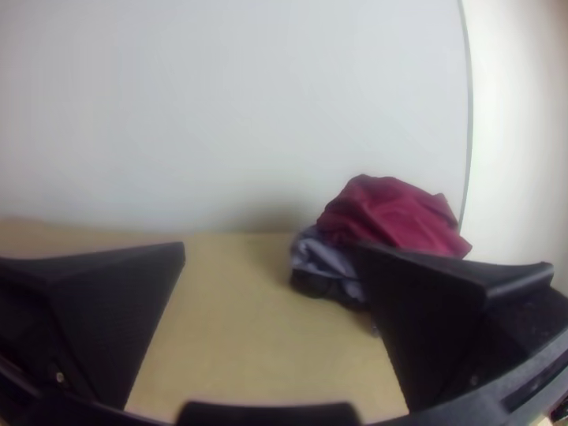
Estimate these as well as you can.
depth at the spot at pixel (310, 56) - 22.6 inches
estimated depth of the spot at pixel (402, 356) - 2.9 inches
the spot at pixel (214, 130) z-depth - 24.8 inches
